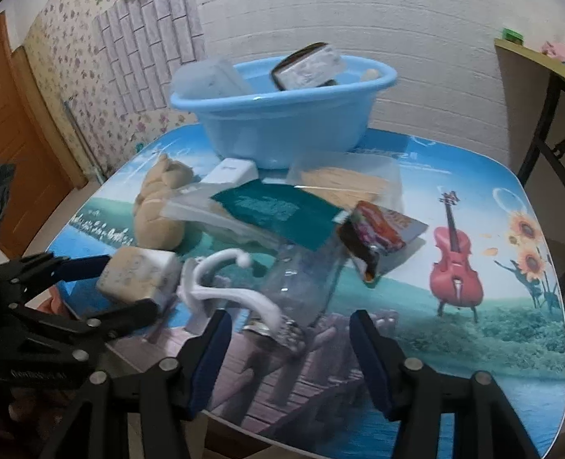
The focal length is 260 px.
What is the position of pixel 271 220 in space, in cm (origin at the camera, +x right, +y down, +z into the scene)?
(-0.6, -0.5, 14.7)

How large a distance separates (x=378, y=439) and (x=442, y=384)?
6.8 cm

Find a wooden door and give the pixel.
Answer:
[1, 135]

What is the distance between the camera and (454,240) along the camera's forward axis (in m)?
0.17

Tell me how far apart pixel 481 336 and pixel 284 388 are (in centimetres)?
13.0

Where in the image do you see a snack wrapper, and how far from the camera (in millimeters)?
(380, 226), 153 millimeters

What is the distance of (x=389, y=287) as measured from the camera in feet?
0.50

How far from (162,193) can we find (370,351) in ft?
0.61

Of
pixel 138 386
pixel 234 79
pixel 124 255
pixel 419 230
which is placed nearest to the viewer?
pixel 138 386

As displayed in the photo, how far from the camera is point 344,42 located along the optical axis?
560mm

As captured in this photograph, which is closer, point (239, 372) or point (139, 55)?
point (239, 372)

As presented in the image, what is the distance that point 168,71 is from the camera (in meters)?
0.80

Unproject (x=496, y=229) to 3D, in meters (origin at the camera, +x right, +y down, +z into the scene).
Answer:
(0.197, -0.005, 0.174)

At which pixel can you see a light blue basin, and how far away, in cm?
[286,105], 17.8 cm

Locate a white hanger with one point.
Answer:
[227, 291]

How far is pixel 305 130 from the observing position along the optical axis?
20.6 centimetres

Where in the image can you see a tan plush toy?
[158,203]

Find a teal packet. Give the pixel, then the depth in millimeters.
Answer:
(277, 209), 153 millimeters

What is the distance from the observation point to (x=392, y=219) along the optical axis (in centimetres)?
15.7

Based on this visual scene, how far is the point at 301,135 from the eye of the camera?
0.688 ft

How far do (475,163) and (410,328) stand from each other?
255 mm

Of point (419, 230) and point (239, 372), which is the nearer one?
point (239, 372)

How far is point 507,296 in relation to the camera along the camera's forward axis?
0.422ft
